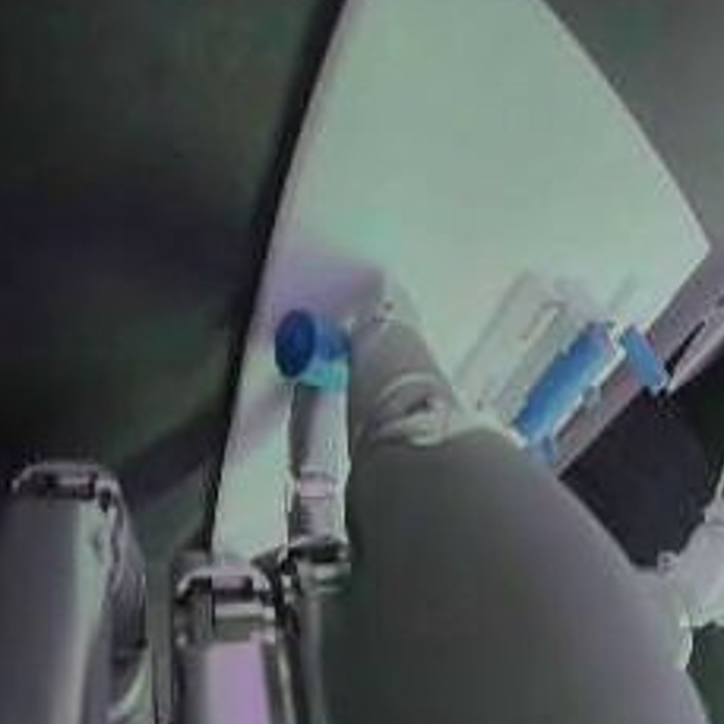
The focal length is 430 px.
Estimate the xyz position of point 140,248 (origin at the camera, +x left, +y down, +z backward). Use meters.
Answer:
(0.042, -0.019, -0.077)

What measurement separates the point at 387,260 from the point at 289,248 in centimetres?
3.1

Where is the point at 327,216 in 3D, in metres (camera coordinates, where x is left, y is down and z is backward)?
(0.008, -0.027, -0.098)

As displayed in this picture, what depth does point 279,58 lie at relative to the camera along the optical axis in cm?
7.2

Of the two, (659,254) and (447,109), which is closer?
(447,109)

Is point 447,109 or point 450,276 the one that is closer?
point 447,109

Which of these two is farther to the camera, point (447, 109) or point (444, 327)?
point (444, 327)

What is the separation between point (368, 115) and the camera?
87 mm

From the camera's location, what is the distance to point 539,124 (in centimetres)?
11.3

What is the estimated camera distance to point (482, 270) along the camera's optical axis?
146 mm

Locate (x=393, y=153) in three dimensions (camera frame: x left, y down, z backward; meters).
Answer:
(-0.007, -0.039, -0.096)

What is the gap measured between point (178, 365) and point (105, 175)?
4.4 cm

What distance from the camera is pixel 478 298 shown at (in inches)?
6.18

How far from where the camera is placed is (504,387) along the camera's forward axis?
195 millimetres

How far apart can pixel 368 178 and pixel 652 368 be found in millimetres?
262

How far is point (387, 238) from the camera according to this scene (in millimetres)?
113

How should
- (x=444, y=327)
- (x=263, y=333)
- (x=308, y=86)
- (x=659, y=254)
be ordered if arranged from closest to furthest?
(x=308, y=86) → (x=263, y=333) → (x=444, y=327) → (x=659, y=254)

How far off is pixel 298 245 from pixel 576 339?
14.2 centimetres

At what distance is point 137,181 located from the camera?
2.74 inches

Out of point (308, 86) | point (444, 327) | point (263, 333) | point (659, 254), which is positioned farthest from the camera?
point (659, 254)

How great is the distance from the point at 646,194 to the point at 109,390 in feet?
0.709

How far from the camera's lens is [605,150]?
13.4 cm

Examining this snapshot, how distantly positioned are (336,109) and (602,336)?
15.7cm
